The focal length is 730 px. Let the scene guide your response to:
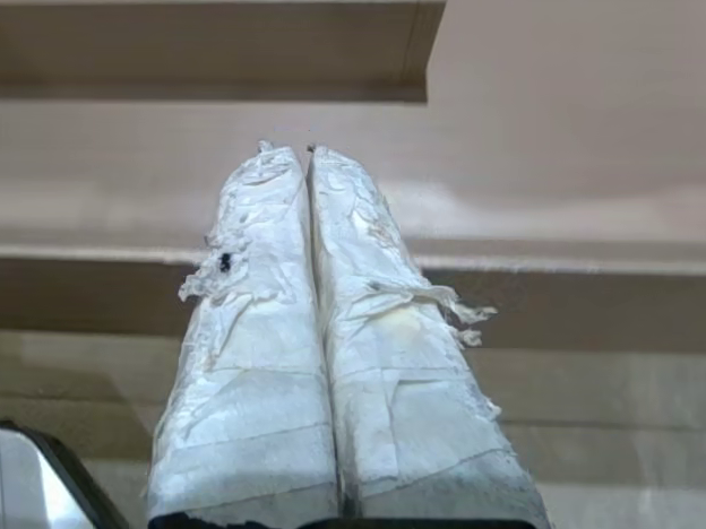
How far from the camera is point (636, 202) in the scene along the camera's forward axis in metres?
0.557

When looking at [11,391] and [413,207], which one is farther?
[11,391]

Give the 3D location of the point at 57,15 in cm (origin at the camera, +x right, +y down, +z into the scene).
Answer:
(-19.8, -16.7, 45.6)

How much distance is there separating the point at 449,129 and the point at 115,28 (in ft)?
0.845

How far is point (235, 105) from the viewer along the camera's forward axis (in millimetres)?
560

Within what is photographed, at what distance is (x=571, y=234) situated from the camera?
0.549 m

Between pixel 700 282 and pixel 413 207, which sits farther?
pixel 413 207

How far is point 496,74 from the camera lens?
1.899 feet

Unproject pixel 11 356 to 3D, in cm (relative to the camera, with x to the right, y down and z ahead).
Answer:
(-36.3, 9.9, 74.1)

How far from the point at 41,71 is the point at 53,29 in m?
0.068

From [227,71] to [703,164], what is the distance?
1.163 ft

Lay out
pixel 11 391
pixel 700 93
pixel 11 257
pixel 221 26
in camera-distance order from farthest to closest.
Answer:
1. pixel 11 391
2. pixel 700 93
3. pixel 221 26
4. pixel 11 257

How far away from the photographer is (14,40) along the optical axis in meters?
0.486

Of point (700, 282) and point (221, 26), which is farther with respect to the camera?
point (221, 26)

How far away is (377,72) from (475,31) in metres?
0.098

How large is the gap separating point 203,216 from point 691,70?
1.271 feet

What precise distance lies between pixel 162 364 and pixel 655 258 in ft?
1.780

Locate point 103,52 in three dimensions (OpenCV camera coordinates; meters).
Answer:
(-0.183, -0.156, 0.507)

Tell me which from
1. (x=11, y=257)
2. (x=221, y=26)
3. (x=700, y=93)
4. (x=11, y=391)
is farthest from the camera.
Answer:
(x=11, y=391)

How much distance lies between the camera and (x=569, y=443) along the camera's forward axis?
750mm

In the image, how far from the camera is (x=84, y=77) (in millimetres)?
541

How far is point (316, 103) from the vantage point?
0.564 meters

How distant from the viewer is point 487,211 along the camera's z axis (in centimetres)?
55.0
